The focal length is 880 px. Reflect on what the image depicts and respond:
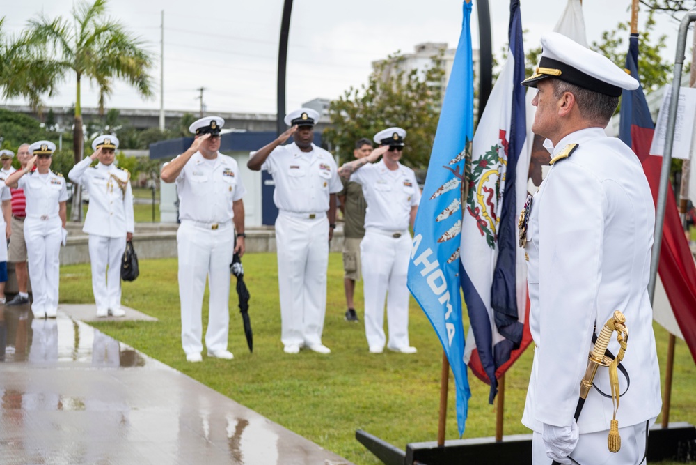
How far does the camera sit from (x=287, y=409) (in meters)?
6.68

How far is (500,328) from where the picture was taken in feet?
15.6

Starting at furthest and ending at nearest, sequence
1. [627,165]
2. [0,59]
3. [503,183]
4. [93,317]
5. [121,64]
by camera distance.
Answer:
[121,64] > [0,59] > [93,317] > [503,183] > [627,165]

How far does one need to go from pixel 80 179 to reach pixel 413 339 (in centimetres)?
455

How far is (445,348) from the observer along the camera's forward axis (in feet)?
15.8

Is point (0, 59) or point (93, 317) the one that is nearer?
point (93, 317)

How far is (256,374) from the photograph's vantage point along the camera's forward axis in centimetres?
796

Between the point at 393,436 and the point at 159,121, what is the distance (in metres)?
70.8

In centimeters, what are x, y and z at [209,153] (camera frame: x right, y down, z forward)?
(-133, -76, 847)

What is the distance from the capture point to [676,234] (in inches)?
216

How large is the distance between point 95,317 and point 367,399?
5.07 metres

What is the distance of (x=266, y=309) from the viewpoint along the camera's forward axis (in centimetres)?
1239

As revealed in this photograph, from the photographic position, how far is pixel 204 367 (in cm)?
810

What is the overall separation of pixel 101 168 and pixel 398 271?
4166 millimetres

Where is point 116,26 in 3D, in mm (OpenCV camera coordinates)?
(-6327, -5614, 24172)

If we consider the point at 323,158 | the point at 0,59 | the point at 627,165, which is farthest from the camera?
the point at 0,59

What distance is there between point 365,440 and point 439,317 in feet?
4.21

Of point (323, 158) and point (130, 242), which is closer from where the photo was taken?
point (323, 158)

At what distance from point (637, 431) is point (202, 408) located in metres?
4.13

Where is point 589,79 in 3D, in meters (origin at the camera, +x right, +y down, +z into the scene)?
(0.77, -0.49, 2.81)

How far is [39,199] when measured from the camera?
11.1 metres

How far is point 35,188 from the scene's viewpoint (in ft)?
36.4

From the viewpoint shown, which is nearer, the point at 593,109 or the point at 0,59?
the point at 593,109
